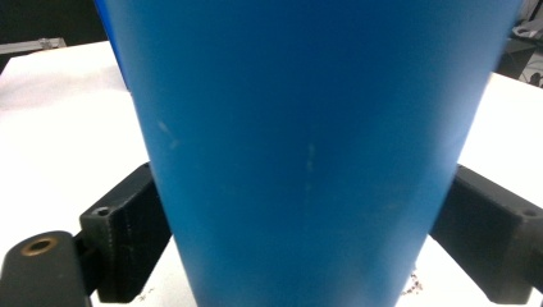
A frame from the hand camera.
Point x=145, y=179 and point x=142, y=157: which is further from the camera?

Point x=142, y=157 is further away.

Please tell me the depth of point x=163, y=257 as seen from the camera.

Estimated at 152mm.

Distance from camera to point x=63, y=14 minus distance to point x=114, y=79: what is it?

Point x=63, y=14 sits 1172mm further back.

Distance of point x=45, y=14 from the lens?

1484mm.

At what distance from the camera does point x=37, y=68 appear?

Somewhere near 373mm.

